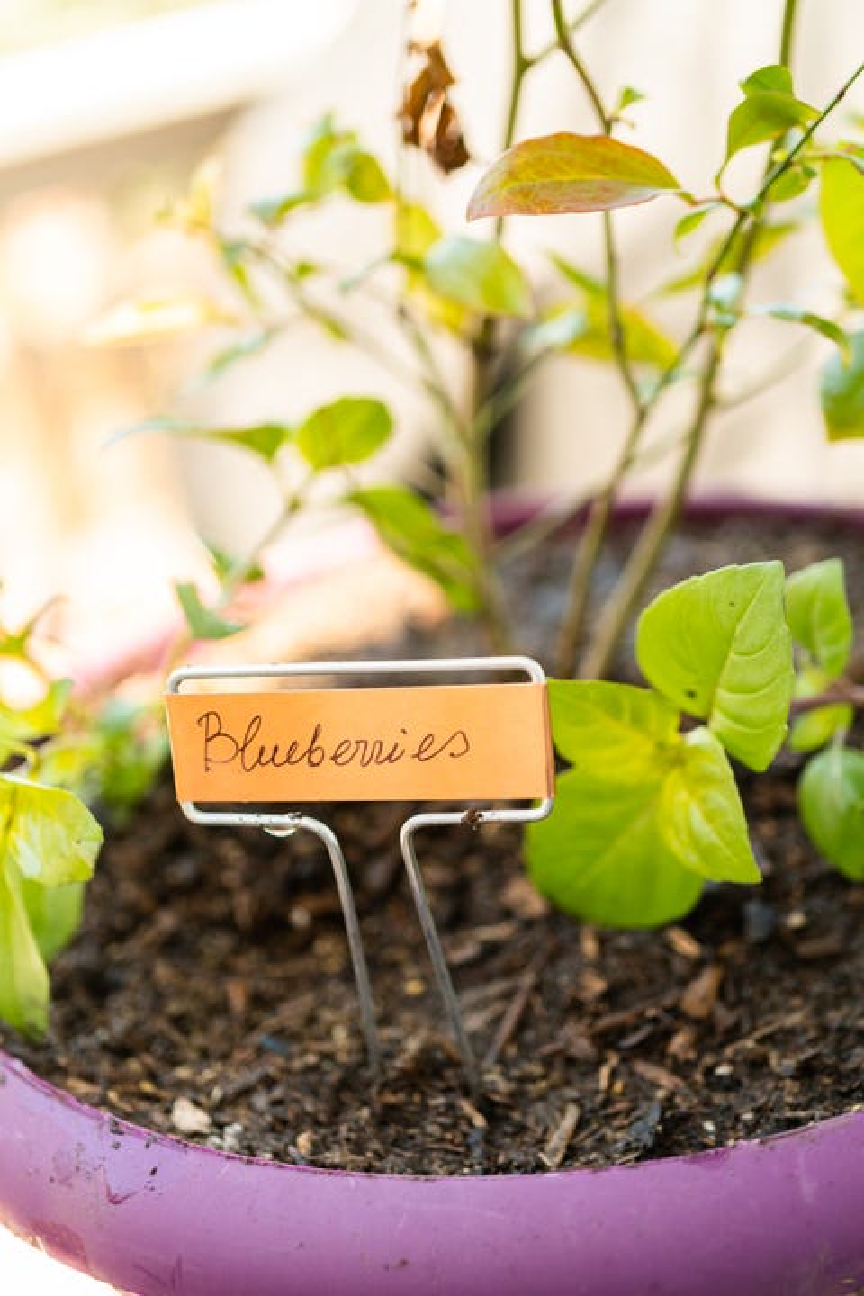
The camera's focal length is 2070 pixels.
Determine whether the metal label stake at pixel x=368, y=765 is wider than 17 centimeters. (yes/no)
no
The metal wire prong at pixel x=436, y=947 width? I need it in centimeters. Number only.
0.3
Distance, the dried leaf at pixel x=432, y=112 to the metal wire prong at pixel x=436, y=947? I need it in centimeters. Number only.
21.5
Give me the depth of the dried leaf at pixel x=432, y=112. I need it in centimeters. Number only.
53.7
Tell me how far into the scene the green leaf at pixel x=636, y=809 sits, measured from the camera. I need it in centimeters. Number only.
54.7
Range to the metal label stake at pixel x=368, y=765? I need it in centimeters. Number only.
49.3
